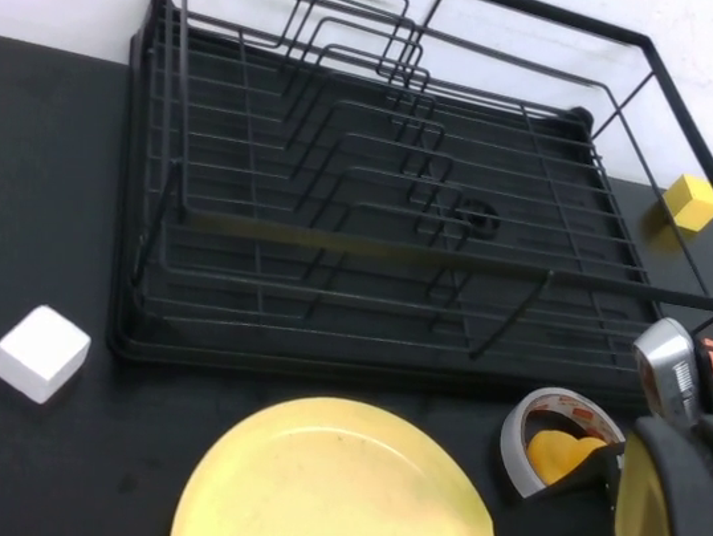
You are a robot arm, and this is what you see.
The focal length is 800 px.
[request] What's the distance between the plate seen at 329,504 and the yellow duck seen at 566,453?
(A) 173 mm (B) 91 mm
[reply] (A)
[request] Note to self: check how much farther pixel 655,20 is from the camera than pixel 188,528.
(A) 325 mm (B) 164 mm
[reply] (A)
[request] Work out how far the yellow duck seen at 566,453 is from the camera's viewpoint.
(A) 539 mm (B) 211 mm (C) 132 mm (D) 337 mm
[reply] (A)
